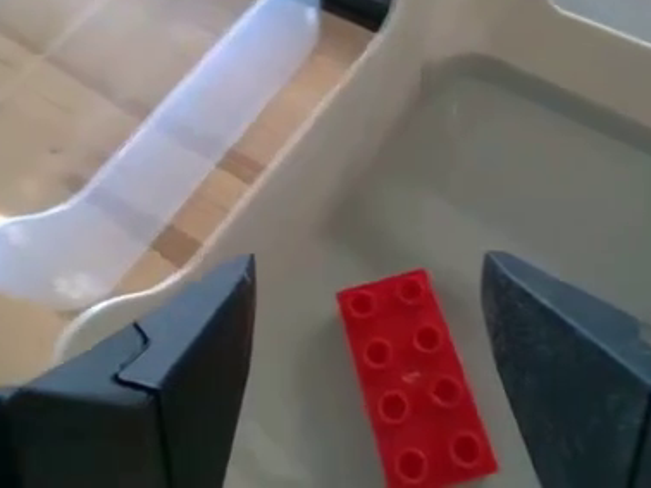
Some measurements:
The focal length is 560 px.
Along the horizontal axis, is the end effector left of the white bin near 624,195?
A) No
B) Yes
B
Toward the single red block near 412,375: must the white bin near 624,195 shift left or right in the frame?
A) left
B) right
A
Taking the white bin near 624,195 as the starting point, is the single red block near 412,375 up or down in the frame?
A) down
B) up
A
